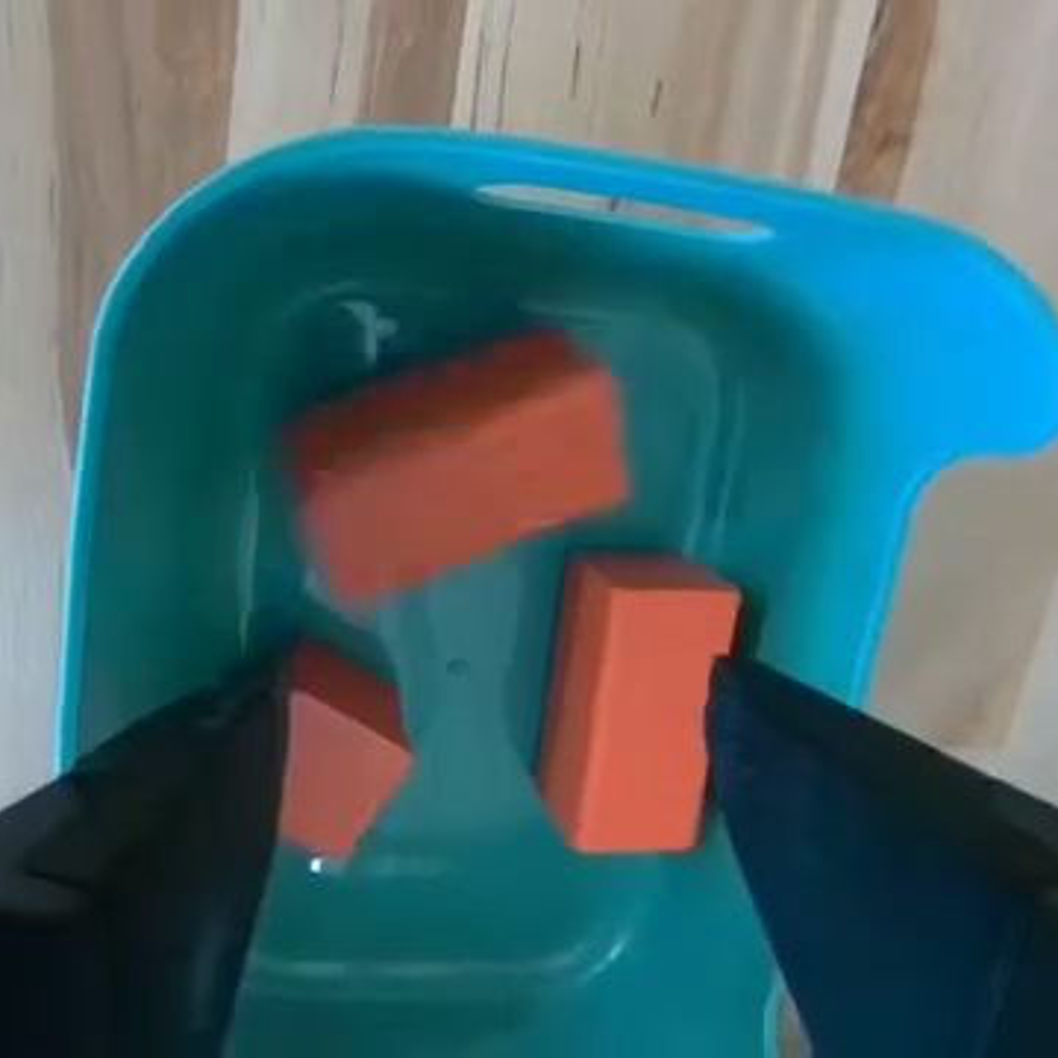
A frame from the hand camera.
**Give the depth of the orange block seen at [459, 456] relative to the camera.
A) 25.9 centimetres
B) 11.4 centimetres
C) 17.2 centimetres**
C) 17.2 centimetres

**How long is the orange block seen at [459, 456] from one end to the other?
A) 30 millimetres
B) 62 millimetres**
B) 62 millimetres

